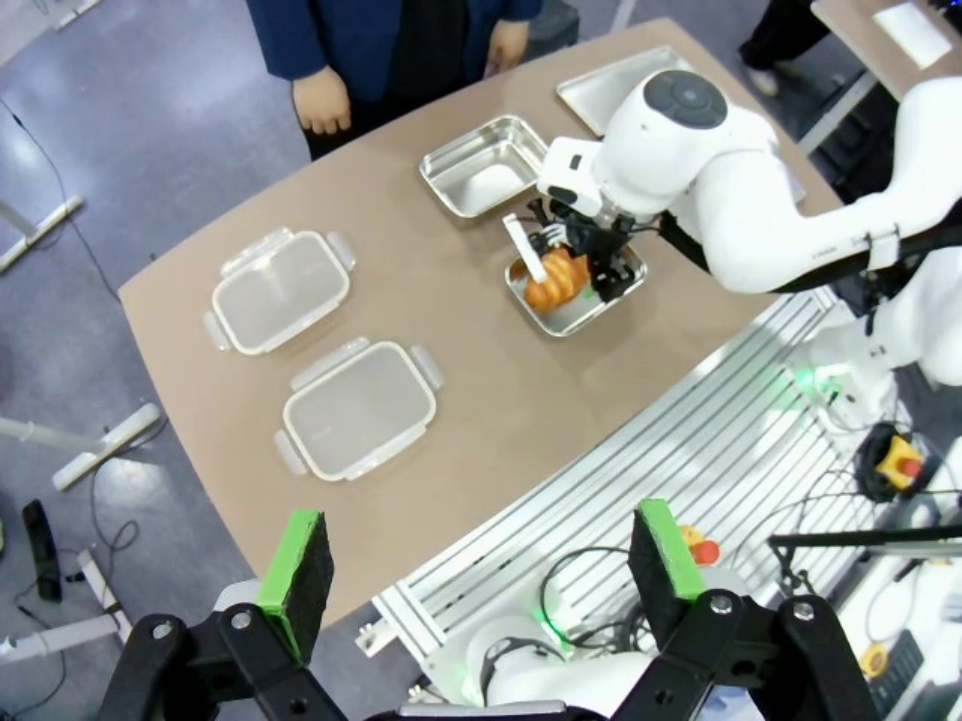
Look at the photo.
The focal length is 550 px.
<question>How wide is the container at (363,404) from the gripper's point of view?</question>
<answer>16.4 centimetres</answer>
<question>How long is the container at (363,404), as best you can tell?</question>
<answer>24.0 centimetres</answer>
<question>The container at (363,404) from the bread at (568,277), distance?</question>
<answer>31.5 centimetres</answer>
